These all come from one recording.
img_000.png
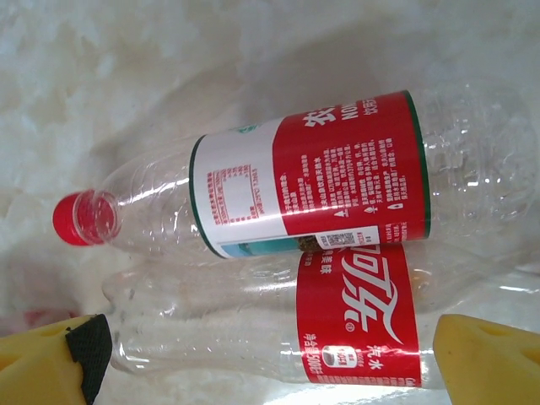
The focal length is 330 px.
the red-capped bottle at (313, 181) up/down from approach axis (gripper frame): 1in up
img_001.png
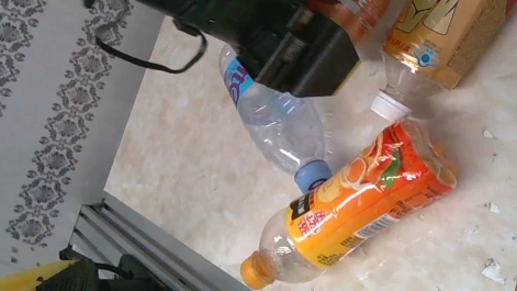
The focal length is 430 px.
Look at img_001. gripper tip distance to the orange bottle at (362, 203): 9in
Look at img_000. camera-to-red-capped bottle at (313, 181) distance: 5in
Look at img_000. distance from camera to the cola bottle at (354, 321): 5in
